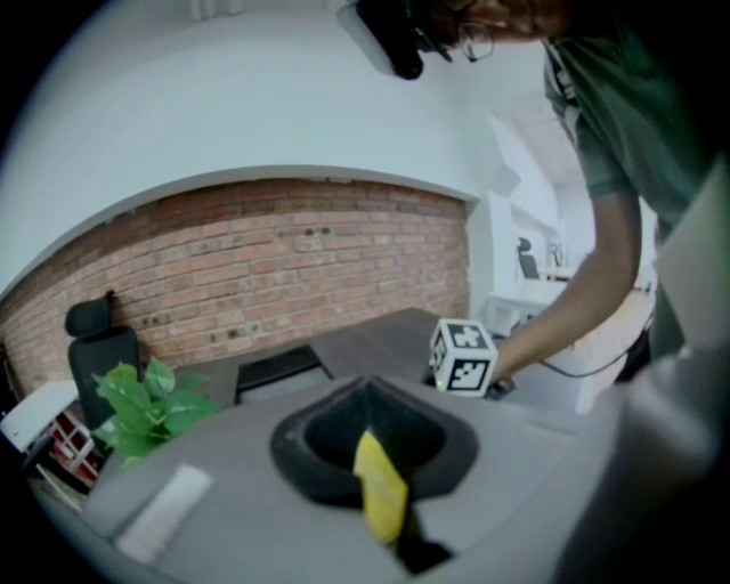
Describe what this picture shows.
A fisheye view of a room where a person in a green shirt leans over a grey table with a patterned cube at their wrist, with a plant and an office chair to the left.

distance from camera to the surface at column 261, row 365 in cm?
about 37.8 centimetres

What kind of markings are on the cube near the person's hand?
It has blocky black and white square marker patterns on its faces.

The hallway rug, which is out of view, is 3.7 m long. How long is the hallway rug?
3.7 m

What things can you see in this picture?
A person, a cube with black and white markers, a green plant, a black office chair, a table and a brick wall are in view.

